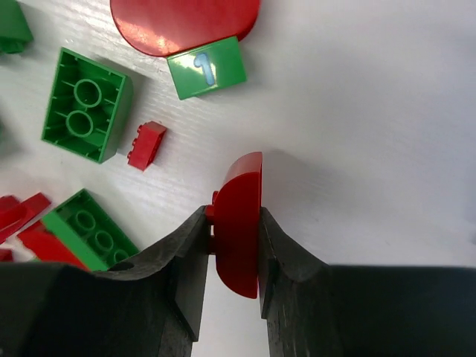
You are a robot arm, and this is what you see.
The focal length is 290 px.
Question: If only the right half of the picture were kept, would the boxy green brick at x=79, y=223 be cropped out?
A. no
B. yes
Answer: B

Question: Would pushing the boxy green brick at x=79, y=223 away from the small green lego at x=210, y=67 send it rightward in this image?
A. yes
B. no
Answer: B

